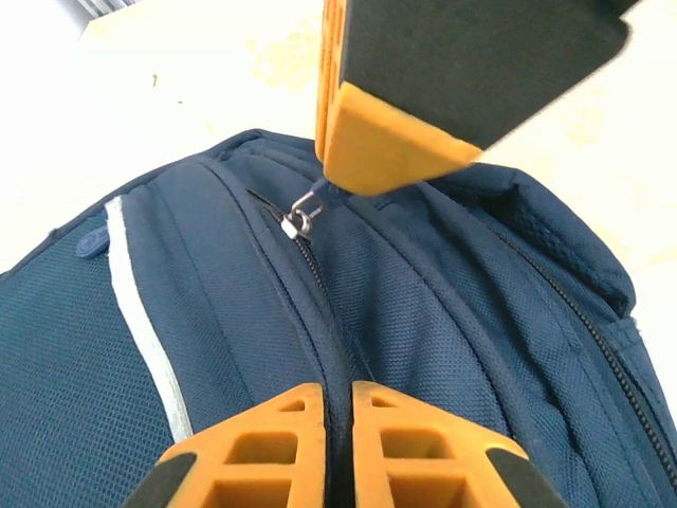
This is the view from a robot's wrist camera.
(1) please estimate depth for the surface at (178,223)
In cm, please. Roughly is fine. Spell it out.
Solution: Fifteen centimetres.
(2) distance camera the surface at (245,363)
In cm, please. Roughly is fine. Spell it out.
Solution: Eleven centimetres.
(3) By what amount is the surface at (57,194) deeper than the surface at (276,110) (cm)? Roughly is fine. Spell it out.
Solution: Seven centimetres.
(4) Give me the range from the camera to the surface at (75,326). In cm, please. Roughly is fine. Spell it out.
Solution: Fifteen centimetres.
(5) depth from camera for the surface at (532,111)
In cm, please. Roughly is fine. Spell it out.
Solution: Eight centimetres.
